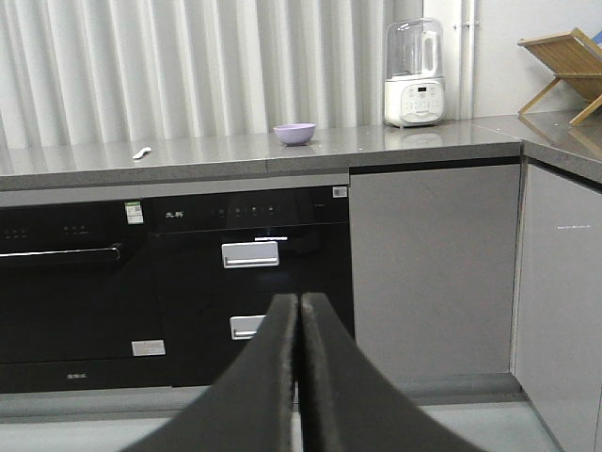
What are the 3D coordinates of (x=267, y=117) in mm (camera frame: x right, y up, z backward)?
(-131, 375, -1860)

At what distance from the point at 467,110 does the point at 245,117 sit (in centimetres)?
86.7

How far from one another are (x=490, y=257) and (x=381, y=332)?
386mm

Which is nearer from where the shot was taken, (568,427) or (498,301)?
(568,427)

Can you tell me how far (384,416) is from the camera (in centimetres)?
6.7

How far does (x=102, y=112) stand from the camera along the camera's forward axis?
1881 mm

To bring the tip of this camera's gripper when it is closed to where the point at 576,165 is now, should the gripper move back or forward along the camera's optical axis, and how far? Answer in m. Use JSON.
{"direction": "forward", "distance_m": 0.859}

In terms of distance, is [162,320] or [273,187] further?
[162,320]

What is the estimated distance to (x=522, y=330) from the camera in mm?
1337

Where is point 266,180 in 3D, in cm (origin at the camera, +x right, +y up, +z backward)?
(-9.3, 8.6, -128.3)

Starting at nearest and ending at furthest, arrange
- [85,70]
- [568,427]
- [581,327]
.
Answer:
[581,327] < [568,427] < [85,70]

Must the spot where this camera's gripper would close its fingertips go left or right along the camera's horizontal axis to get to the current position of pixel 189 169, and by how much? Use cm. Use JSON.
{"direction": "left", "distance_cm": 30.2}

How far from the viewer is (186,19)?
175.7cm

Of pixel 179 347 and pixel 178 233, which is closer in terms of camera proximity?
pixel 178 233

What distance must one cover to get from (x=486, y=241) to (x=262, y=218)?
0.632m

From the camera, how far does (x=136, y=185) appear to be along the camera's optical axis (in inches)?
51.13

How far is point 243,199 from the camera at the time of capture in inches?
51.27

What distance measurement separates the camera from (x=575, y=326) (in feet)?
3.408

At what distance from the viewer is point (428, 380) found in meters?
1.465

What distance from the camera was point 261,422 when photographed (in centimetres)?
6.4

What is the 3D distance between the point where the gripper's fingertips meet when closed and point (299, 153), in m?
1.186

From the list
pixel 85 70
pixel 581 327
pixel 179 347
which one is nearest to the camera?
pixel 581 327

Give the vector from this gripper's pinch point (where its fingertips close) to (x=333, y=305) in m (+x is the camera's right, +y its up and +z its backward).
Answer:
(0.098, -0.252, -1.274)

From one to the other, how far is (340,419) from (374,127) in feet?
5.656

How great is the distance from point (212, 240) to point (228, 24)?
0.912 metres

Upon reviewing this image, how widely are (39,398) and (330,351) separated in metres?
1.770

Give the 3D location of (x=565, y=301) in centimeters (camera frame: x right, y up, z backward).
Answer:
(60.5, -20.6, -107.6)
